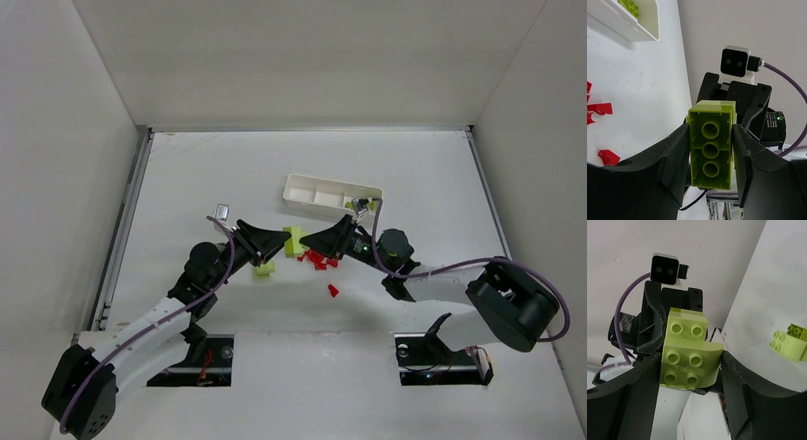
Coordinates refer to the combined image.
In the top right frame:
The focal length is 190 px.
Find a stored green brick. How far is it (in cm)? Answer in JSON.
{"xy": [630, 6], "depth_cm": 38.2}
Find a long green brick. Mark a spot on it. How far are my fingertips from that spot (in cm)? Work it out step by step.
Where the fingertips would meet: pixel (714, 127), depth: about 14.9 cm
Long green brick: pixel (711, 150), depth: about 14.3 cm
Ahead = object depth - fingertip depth = 14.3 - 14.9 = -0.6 cm
Right of the fingertips: about -0.2 cm
Down from the fingertips: about 1.7 cm
Total distance = sqrt(ahead^2 + right^2 + down^2) = sqrt((-0.6)^2 + (-0.2)^2 + 1.7^2) = 1.8 cm
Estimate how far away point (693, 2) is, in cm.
77.1
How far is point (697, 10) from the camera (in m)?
0.774
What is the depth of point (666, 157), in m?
0.082
